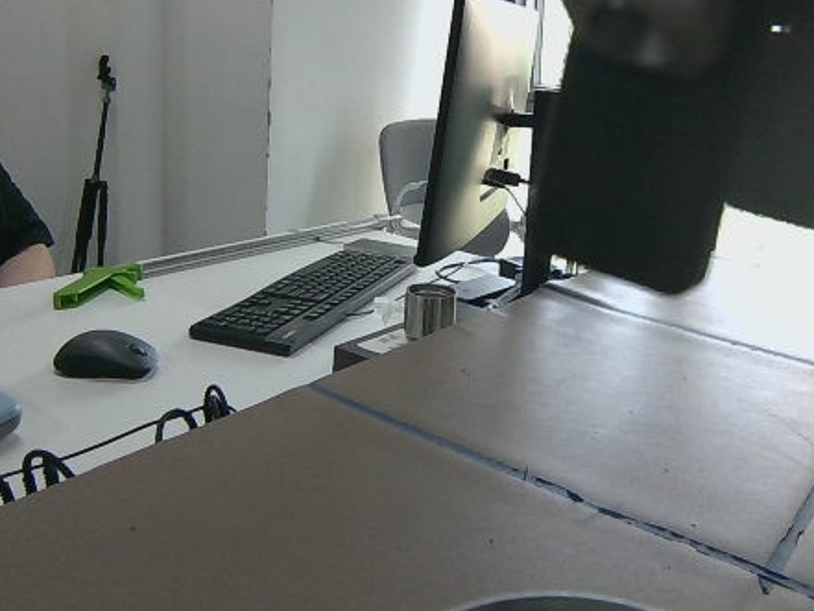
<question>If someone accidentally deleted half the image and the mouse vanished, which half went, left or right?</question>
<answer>left</answer>
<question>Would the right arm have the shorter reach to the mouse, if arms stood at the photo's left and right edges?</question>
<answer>no</answer>
